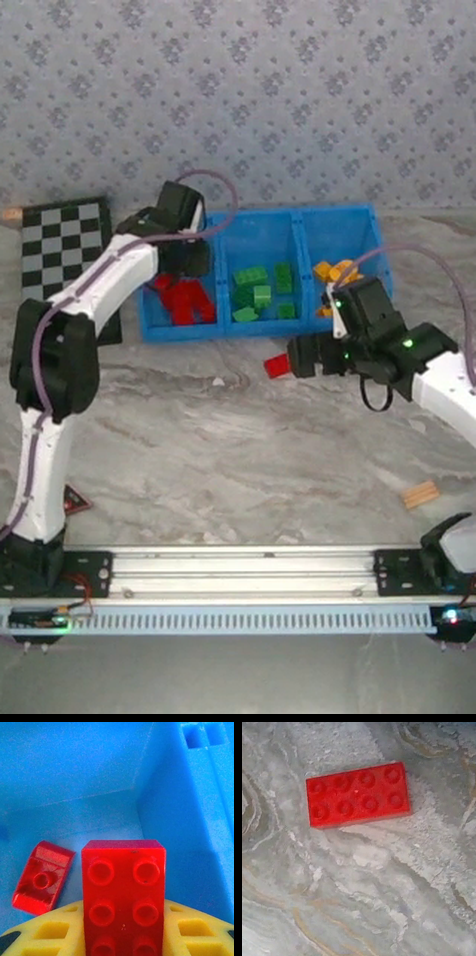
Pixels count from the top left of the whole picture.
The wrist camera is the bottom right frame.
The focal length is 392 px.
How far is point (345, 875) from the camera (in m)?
0.255
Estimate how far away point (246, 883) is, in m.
0.264
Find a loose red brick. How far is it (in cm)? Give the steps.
Position in the image: (358, 794)
Edges: (307, 804), (407, 787)
Size in pixels = √((407 − 307)² + (804 − 787)²) = 101 px
Real size ≈ 6.4 cm
Depth = focal length × real size / size in pixels = 392 × 6.4 / 101 = 24.8 cm
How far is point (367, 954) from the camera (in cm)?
24.4
